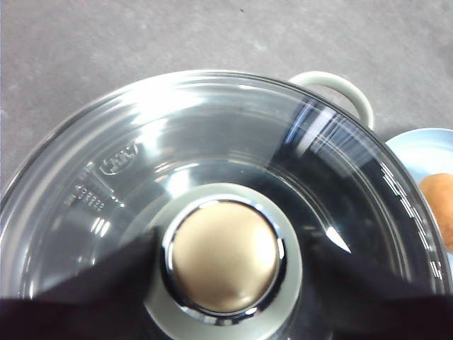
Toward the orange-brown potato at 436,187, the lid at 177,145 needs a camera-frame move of 0.221m right, 0.033m down and 0.064m forward.
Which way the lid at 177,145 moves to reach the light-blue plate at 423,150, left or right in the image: right.
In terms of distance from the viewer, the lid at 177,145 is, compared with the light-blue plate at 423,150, closer.
